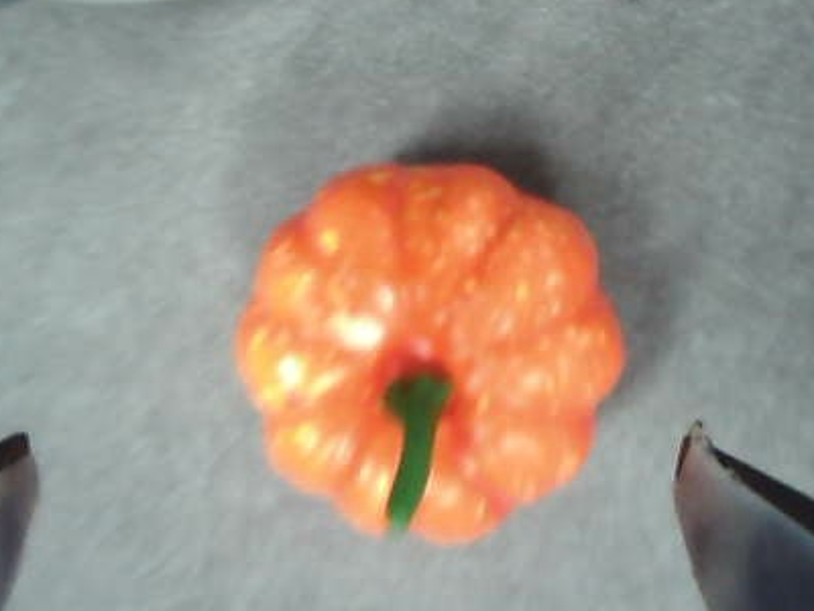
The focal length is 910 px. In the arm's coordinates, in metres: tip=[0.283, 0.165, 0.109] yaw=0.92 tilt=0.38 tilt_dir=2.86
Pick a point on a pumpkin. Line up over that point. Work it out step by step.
Pumpkin: pixel (430, 353)
Where the gripper would land: (391, 410)
Gap right in the picture: about 0.007 m
Gap up in the picture: about 0.011 m
Picture right, in the arm's axes = (cos(yaw), sin(yaw)) = (cos(0.92), sin(0.92)) = (0.606, 0.796)
Picture up, in the arm's axes = (-sin(yaw), cos(yaw)) = (-0.796, 0.606)
Move = gap right * picture right + gap up * picture up = 0.007 * (0.606, 0.796) + 0.011 * (-0.796, 0.606) = (-0.005, 0.012) m
Goal = tip + move = (0.283, 0.165) + (-0.005, 0.012) = (0.278, 0.177) m
Length of the move = sqrt((-0.005)^2 + 0.012^2) = 0.013 m
Lined up already (within 0.02 m)? 0.013 < 0.02, so yes
